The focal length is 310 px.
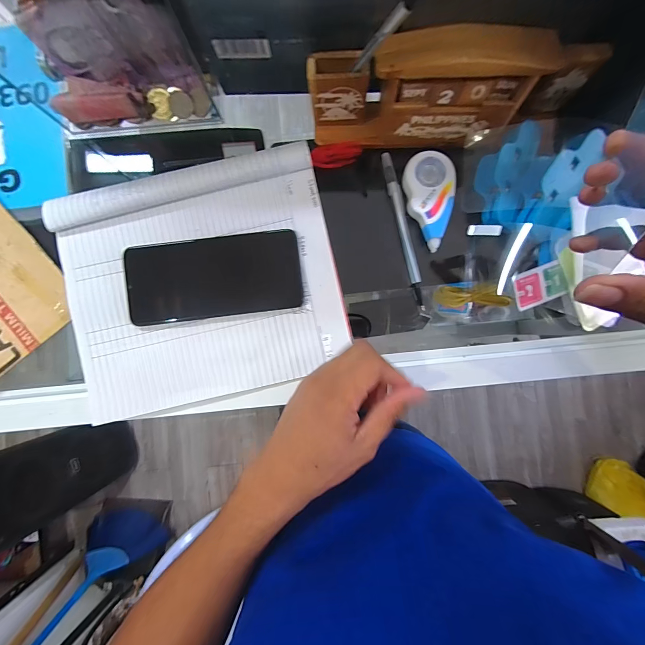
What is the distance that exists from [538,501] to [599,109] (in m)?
1.344

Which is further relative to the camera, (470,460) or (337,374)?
(470,460)

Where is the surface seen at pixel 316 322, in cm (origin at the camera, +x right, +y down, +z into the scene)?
(-0.6, 0.0, 30.1)

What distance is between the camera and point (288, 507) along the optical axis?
0.787ft

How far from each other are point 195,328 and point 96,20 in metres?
0.256

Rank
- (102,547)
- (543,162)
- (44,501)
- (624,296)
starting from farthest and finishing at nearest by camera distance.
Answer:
(102,547) > (44,501) > (543,162) > (624,296)

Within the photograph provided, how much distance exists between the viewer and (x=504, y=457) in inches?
52.62

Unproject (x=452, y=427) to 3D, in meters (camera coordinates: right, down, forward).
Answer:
(0.554, 0.447, 1.333)

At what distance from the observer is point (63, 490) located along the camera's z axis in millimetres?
1001

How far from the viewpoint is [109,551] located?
1.229m

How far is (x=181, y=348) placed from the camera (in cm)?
29.9

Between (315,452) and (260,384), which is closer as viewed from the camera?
(315,452)

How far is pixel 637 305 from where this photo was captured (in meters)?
0.159

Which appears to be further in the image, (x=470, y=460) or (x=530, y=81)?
(x=470, y=460)

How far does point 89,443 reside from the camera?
3.545 feet

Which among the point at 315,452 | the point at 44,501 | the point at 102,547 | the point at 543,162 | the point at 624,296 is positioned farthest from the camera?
the point at 102,547

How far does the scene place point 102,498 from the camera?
128.4cm

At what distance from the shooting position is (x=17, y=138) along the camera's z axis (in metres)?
0.314

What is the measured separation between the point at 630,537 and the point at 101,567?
1814 millimetres

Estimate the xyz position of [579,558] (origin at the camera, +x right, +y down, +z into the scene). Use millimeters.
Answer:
(168, 154, 205)

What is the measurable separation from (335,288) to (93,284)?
227 millimetres

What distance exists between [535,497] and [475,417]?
337mm

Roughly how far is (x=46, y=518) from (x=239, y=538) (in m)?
1.117
